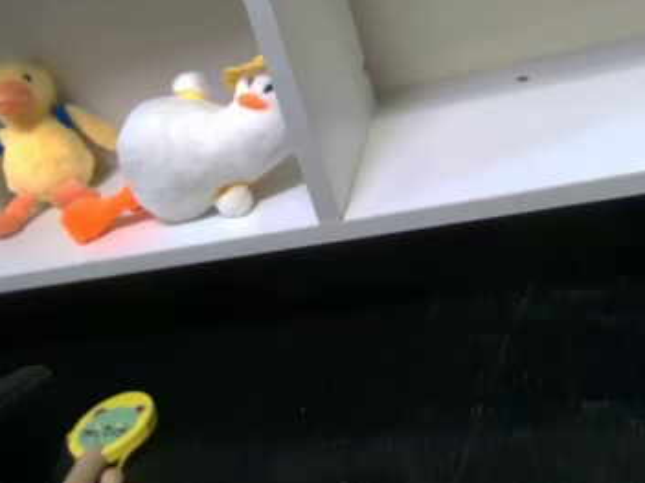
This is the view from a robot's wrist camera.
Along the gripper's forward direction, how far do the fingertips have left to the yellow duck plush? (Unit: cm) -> about 34.0cm
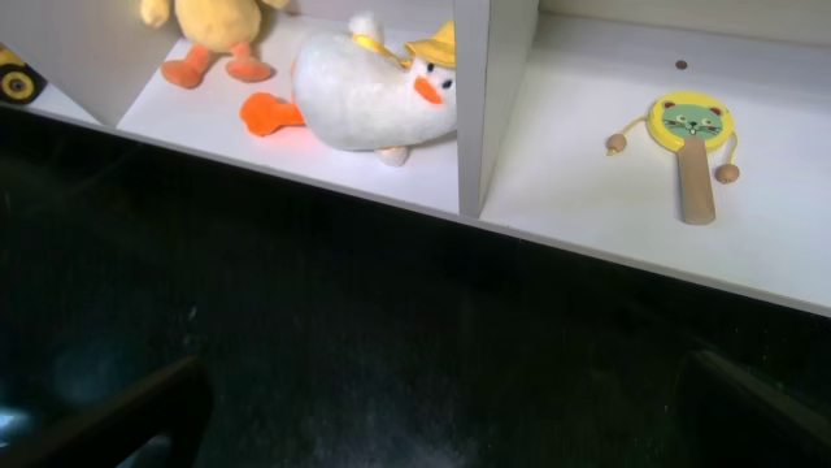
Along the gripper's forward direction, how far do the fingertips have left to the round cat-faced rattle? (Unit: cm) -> about 21.3cm
